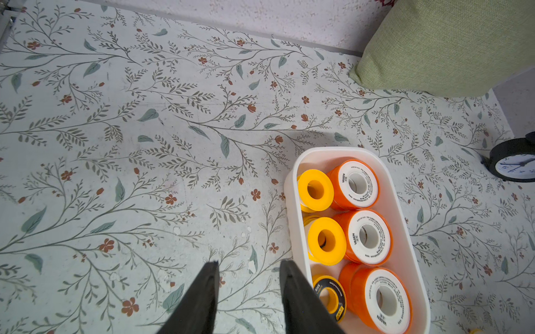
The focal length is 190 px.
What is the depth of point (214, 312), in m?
0.09
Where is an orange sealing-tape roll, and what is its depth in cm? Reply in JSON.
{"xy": [354, 179], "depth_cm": 29.6}
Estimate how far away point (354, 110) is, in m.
0.39
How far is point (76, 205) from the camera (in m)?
0.24
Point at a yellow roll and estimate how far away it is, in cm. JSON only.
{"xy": [315, 184], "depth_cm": 28.5}
